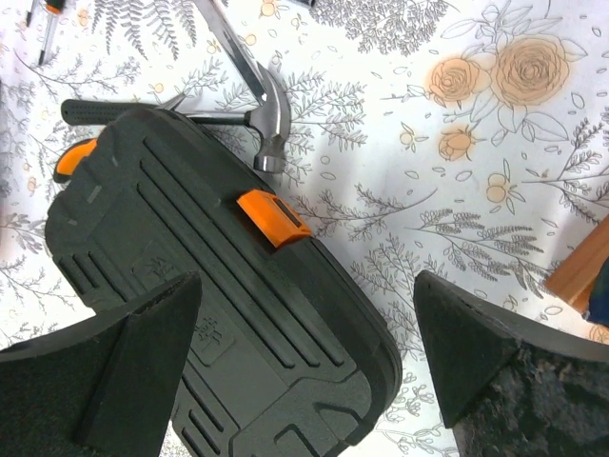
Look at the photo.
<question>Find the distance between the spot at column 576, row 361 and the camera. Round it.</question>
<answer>The estimated depth of the spot at column 576, row 361 from the camera is 6 cm.</answer>
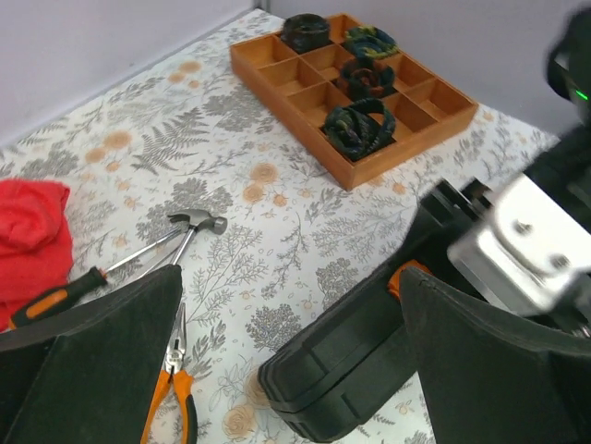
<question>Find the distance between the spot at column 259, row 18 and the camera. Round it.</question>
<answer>The estimated depth of the spot at column 259, row 18 from the camera is 78 cm.</answer>
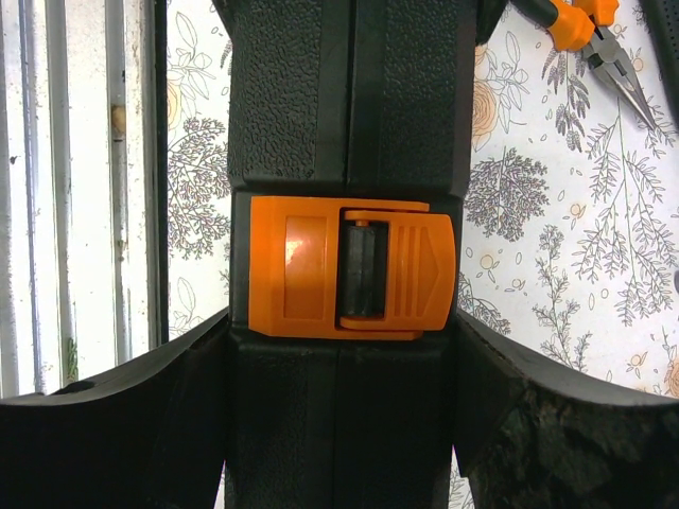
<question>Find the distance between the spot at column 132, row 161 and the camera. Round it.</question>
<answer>The estimated depth of the spot at column 132, row 161 from the camera is 23 cm.</answer>
